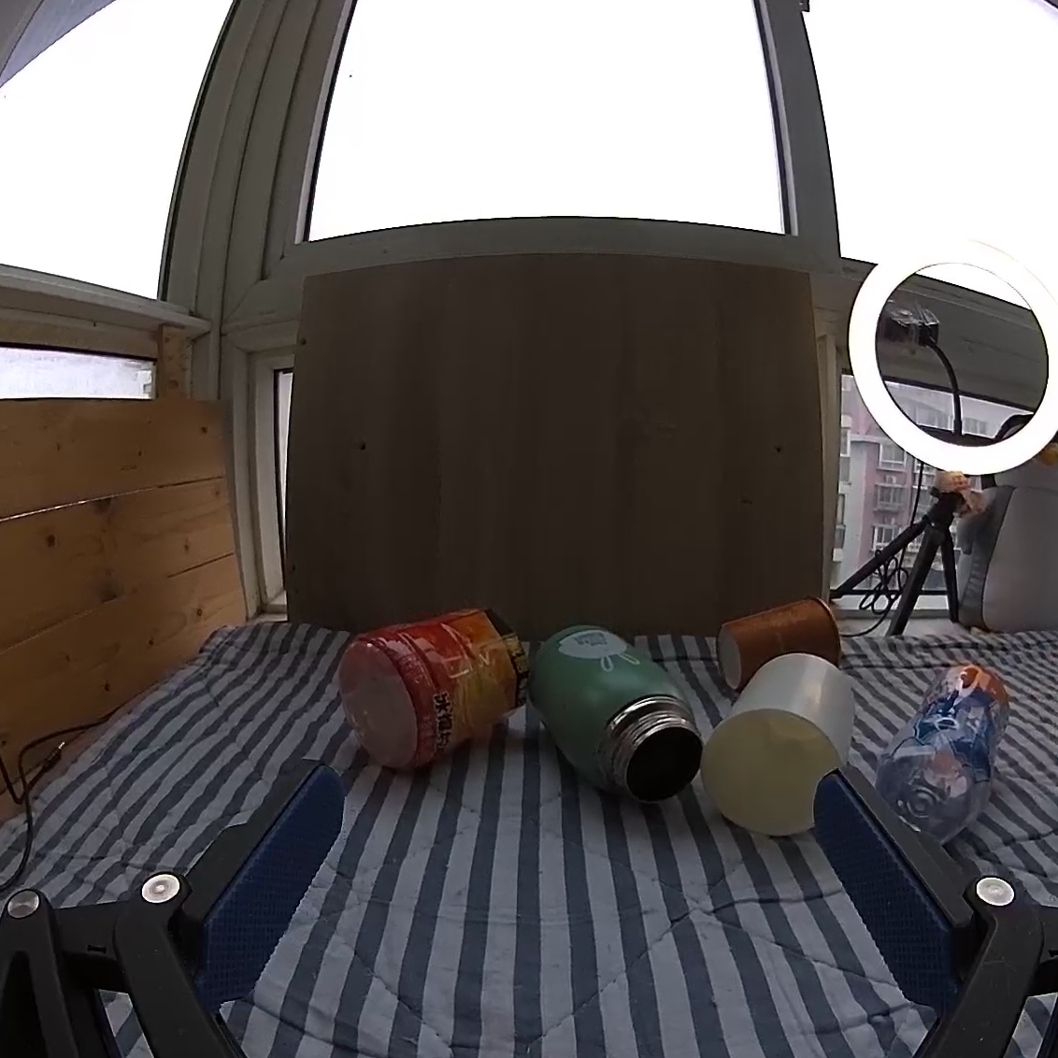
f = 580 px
Input: The green flask near column 610, row 705 or the blue Arctic Ocean bottle near column 940, row 749, which one's closer?
Output: the blue Arctic Ocean bottle
Input: What's the z-distance of the red jar near column 433, row 686 from the camera?
Output: about 30.6 cm
Input: Measure the width of the green flask near column 610, row 705 from the image.
Output: about 7.3 cm
Input: Find the depth of the white cup near column 781, row 742.
Output: about 25.7 cm
Input: How far away does the striped blanket near column 539, row 938 sit from the point where this was shot?
Output: about 20.3 cm
